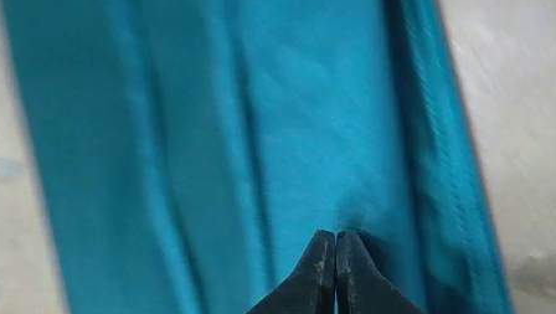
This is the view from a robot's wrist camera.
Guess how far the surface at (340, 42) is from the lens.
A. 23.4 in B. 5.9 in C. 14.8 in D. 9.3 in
B
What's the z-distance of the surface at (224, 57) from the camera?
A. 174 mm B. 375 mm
A
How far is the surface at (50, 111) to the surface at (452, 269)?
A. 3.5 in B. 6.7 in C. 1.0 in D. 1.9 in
B
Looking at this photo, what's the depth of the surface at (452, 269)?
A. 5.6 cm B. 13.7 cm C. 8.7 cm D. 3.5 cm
B
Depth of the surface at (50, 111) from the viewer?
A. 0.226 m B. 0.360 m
A
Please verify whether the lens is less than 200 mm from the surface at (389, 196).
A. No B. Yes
B
